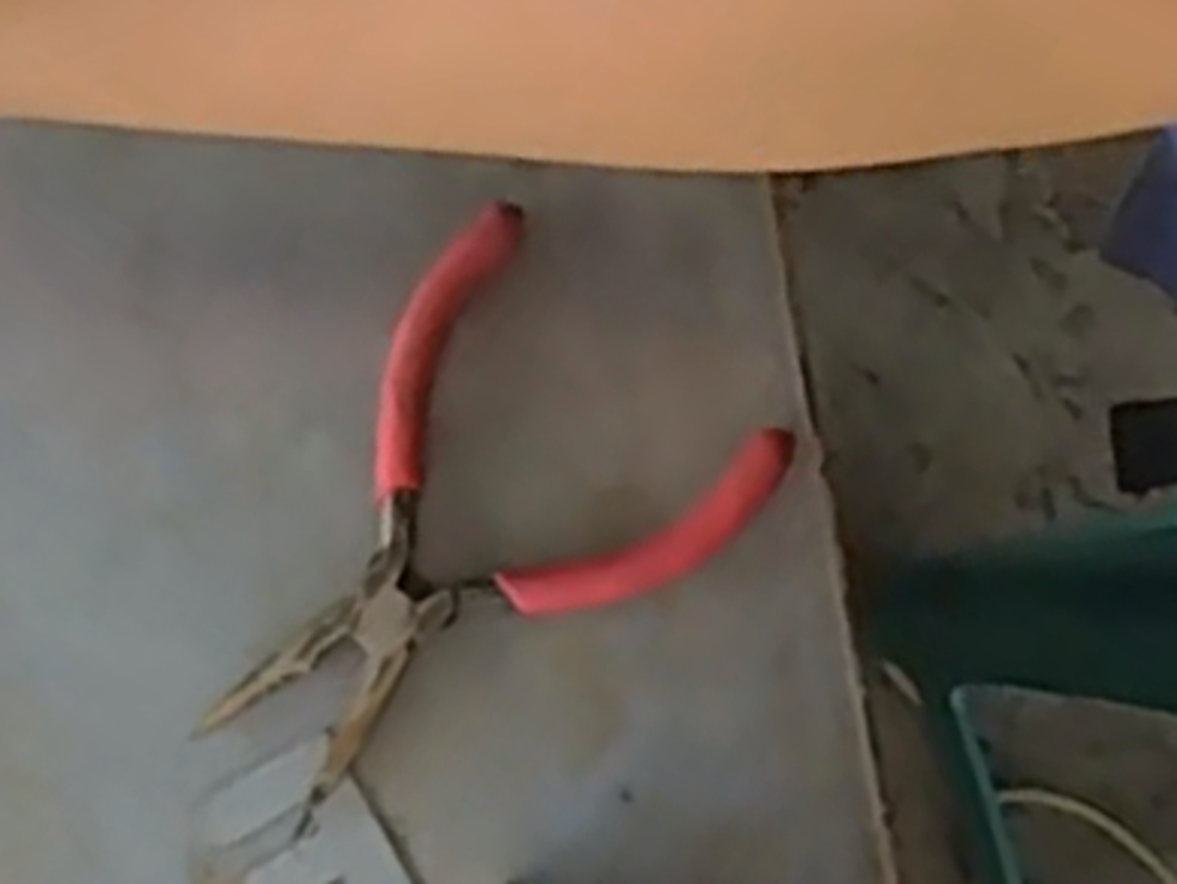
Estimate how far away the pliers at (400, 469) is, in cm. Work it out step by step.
Edge pixels: (511, 204), (293, 833)
Real size parallel to the image plane ≈ 16.2 cm
Apparent size = √((511 − 293)² + (833 − 204)²) = 666 px
Focal length ≈ 1930 px
Distance = focal length × real size / apparent size = 1930 × 16.2 / 666 = 46.9 cm
